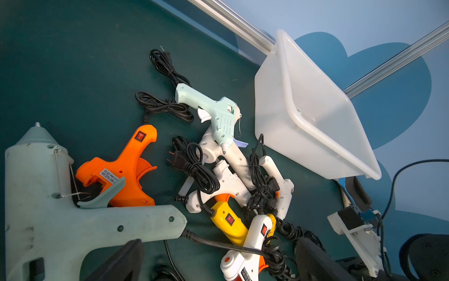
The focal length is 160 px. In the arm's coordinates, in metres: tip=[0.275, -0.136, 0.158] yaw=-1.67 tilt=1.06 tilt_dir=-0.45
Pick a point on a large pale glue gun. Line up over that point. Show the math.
Large pale glue gun: at (53, 231)
Spot straight below the gripper: (173, 237)
Offset right in the image ≈ -0.100 m
Offset up in the image ≈ 0.004 m
Image right, in the arm's axes = (cos(yaw), sin(yaw)) = (cos(-1.67), sin(-1.67)) = (-0.099, -0.995)
Image up, in the arm's axes = (-sin(yaw), cos(yaw)) = (0.995, -0.099)
Move = offset right × image right + offset up × image up = -0.100 × (-0.099, -0.995) + 0.004 × (0.995, -0.099) = (0.014, 0.099) m
Target = tip + move = (0.275, -0.136) + (0.014, 0.099) = (0.289, -0.037) m
Distance to move = √(0.014² + 0.099²) = 0.100 m
Already lined up (within 0.02 m)? 0.100 ≥ 0.02, so no
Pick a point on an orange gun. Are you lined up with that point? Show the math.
Orange gun: at (130, 167)
Spot straight below the gripper: (173, 237)
Offset right in the image ≈ -0.058 m
Offset up in the image ≈ 0.072 m
Image right, in the arm's axes = (cos(yaw), sin(yaw)) = (cos(-1.67), sin(-1.67)) = (-0.099, -0.995)
Image up, in the arm's axes = (-sin(yaw), cos(yaw)) = (0.995, -0.099)
Move = offset right × image right + offset up × image up = -0.058 × (-0.099, -0.995) + 0.072 × (0.995, -0.099) = (0.077, 0.051) m
Target = tip + move = (0.275, -0.136) + (0.077, 0.051) = (0.352, -0.085) m
Distance to move = √(0.077² + 0.051²) = 0.092 m
Lined up (within 0.02 m)? 0.092 ≥ 0.02, so no
